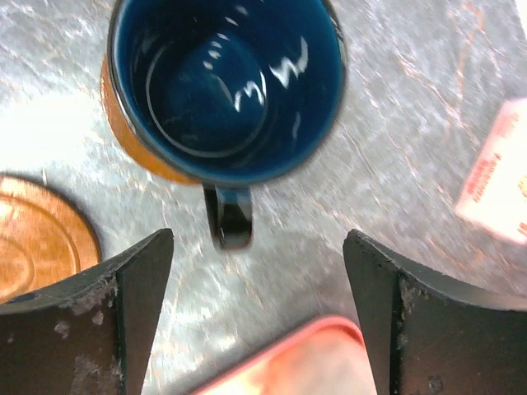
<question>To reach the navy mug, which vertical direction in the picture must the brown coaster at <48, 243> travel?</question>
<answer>Up.</answer>
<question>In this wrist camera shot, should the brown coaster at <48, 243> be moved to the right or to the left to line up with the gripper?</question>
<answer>Right.</answer>
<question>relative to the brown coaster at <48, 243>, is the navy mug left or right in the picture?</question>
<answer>Right.</answer>
